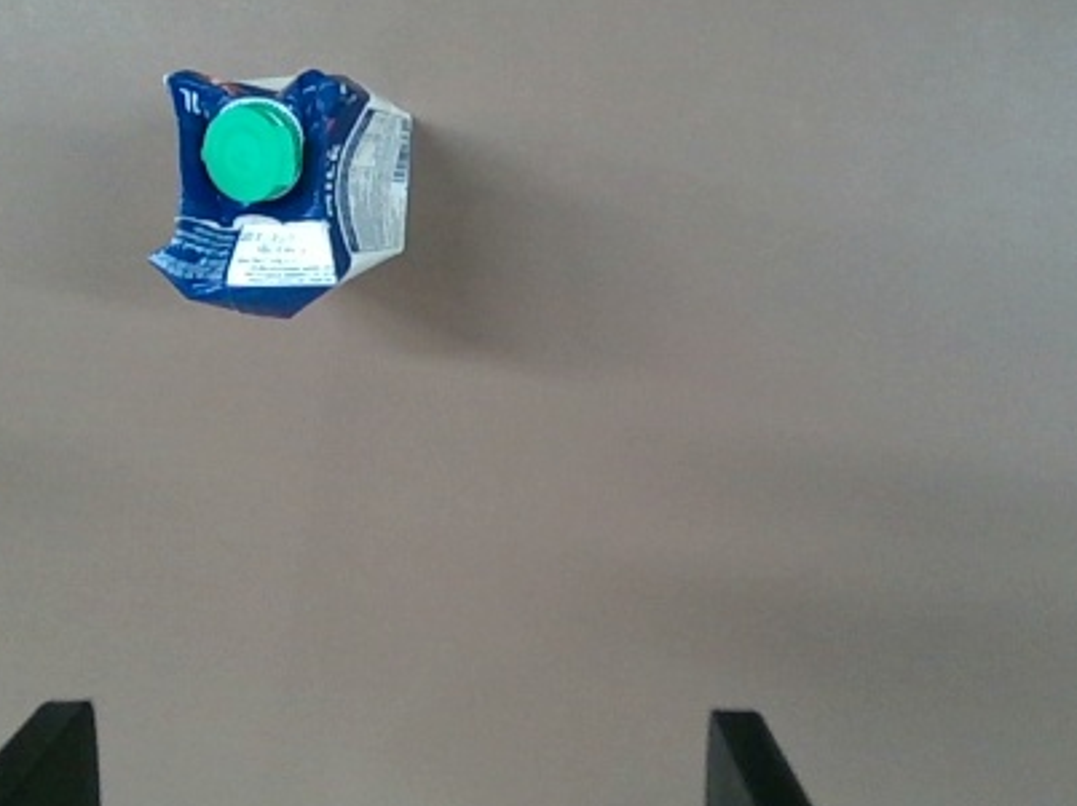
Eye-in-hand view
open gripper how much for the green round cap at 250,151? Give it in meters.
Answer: 0.033 meters
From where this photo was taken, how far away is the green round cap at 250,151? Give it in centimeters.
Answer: 33.4 centimeters
